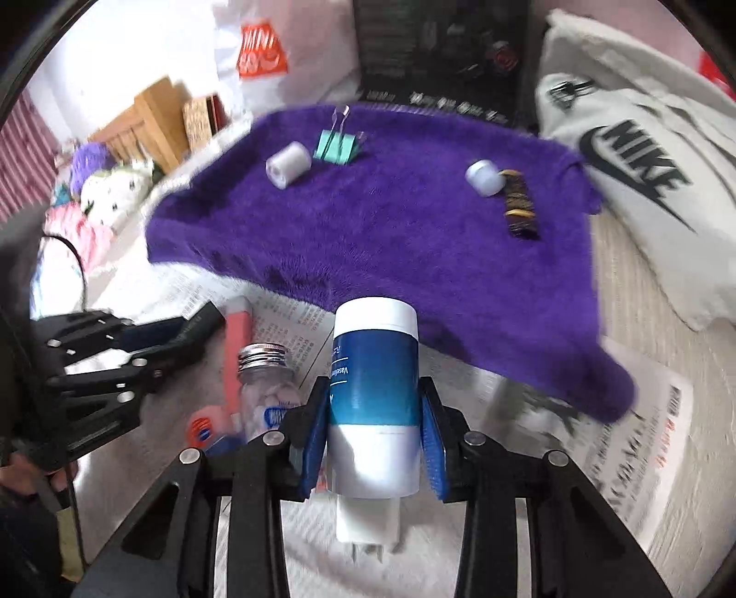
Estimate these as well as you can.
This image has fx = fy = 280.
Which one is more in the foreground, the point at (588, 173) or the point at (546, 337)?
Of the two, the point at (588, 173) and the point at (546, 337), the one nearest the camera is the point at (546, 337).
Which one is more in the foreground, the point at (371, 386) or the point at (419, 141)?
Of the two, the point at (371, 386) and the point at (419, 141), the one nearest the camera is the point at (371, 386).
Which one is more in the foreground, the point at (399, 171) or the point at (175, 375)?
Of the two, the point at (399, 171) and the point at (175, 375), the one nearest the camera is the point at (175, 375).
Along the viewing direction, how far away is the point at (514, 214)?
From the lens, the point at (514, 214) is about 18.2 cm away.
